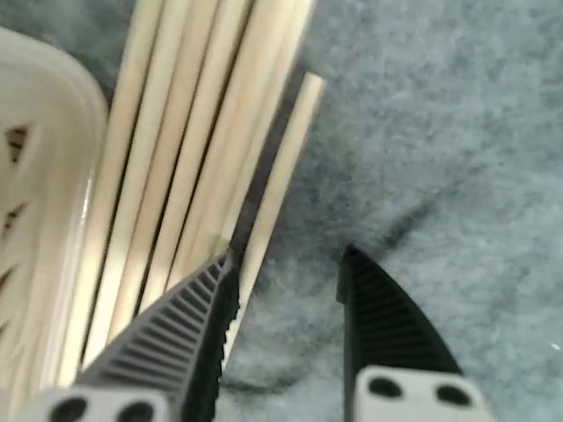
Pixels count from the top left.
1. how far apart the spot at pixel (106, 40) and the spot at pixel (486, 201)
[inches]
around 4.5 in
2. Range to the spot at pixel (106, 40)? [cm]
around 10.1 cm
